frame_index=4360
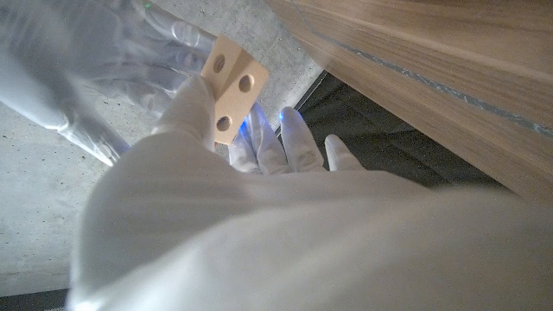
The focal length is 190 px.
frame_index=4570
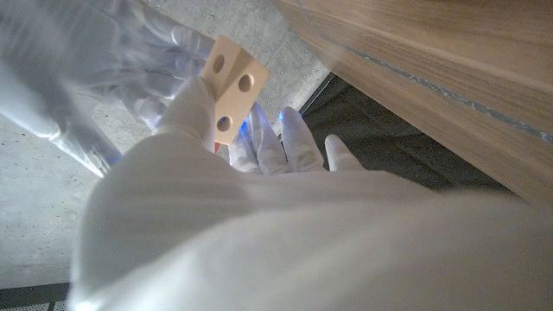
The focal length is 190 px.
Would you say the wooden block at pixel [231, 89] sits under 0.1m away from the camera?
nope

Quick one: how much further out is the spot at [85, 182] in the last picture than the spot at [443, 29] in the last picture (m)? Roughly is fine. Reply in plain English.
About 0.52m further away.

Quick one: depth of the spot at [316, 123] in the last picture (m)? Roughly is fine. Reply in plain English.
Roughly 0.77m from the viewpoint.

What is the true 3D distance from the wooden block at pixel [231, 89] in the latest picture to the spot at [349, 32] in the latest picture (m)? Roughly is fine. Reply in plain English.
Straight line: 0.32m.

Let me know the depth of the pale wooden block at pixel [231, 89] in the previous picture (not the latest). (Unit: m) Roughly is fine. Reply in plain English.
It's roughly 0.11m from the lens.

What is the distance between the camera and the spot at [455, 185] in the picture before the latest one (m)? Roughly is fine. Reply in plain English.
It's 0.41m away.

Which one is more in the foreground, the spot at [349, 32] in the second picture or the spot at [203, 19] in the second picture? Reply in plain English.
The spot at [349, 32] in the second picture is in front.

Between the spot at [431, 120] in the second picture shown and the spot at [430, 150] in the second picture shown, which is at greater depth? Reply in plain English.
That would be the spot at [430, 150] in the second picture shown.

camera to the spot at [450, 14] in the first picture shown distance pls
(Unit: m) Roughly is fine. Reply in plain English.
About 0.16m.

